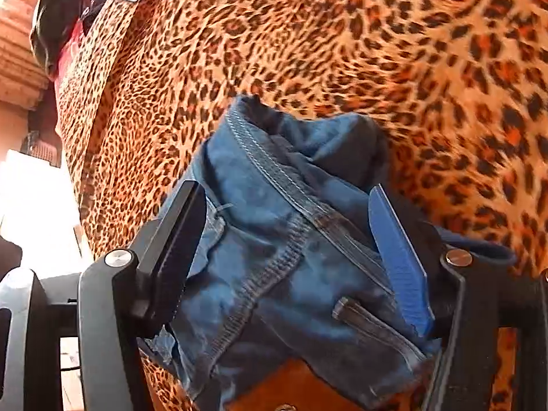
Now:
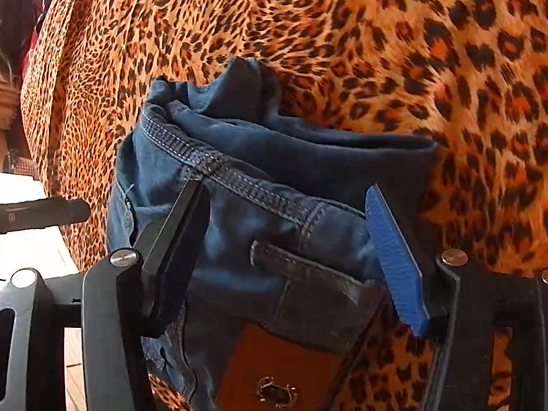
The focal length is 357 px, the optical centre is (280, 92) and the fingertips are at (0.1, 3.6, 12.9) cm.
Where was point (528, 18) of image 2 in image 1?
out of view
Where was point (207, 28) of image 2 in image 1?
[283, 70]
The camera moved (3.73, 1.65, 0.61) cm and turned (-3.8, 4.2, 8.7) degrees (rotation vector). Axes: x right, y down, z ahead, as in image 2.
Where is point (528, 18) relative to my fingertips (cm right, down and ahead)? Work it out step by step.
In image 1: out of view, so can't triangulate
Depth by eye ≈ 14.7 cm
Right of the camera ≈ 12.7 cm
Down from the camera ≈ -3.8 cm
Offset = (right, down, depth) - fingertips = (12.7, -3.8, 14.7) - (0.1, 3.6, 12.9) = (12.6, -7.4, 1.8) cm
Would closing now pinch that exact spot? no
